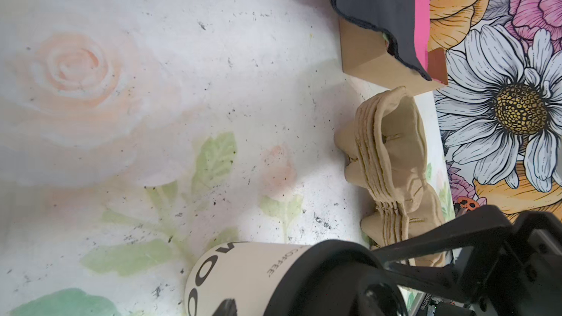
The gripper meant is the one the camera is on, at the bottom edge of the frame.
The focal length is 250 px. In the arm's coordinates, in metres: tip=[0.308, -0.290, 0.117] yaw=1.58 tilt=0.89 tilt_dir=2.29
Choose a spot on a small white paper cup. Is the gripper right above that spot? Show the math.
Small white paper cup: at (241, 277)
Going straight down, the gripper lands at: (299, 314)
Offset right in the image: about 0.001 m
Offset up in the image: about 0.003 m
Image right, in the arm's axes = (cos(yaw), sin(yaw)) = (cos(1.58), sin(1.58)) = (-0.009, 1.000)
Image up, in the arm's axes = (-sin(yaw), cos(yaw)) = (-1.000, -0.009)
Move = offset right * image right + offset up * image up = 0.001 * (-0.009, 1.000) + 0.003 * (-1.000, -0.009) = (-0.003, 0.001) m
New position = tip + move = (0.308, -0.290) + (-0.003, 0.001) = (0.305, -0.289) m
Length of the move = sqrt((-0.003)^2 + 0.001^2) = 0.003 m
Lined up (within 0.02 m)? 0.003 < 0.02, so yes
